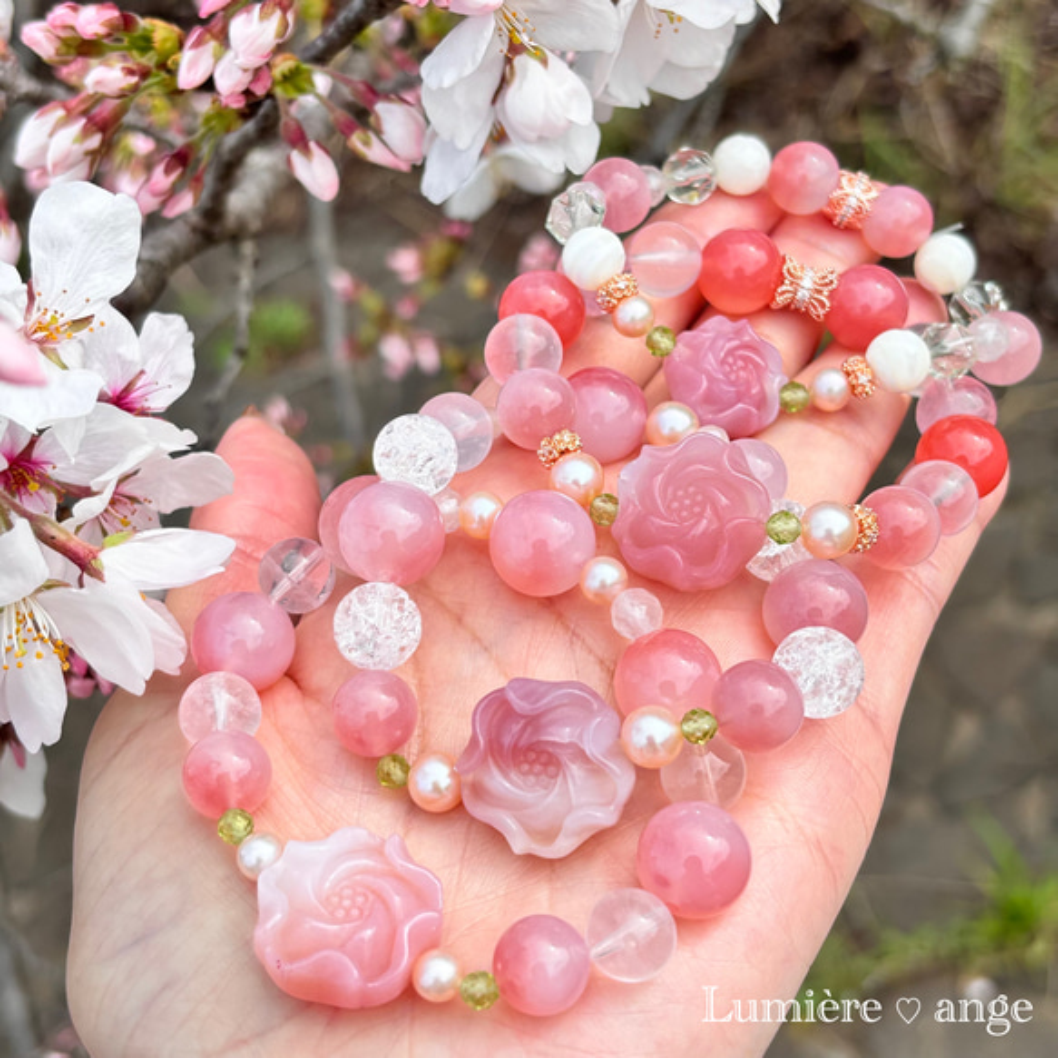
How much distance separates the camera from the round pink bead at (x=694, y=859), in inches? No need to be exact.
about 6 in
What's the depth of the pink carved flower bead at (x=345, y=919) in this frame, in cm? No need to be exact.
about 16 cm
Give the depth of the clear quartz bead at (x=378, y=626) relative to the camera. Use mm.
about 176 mm
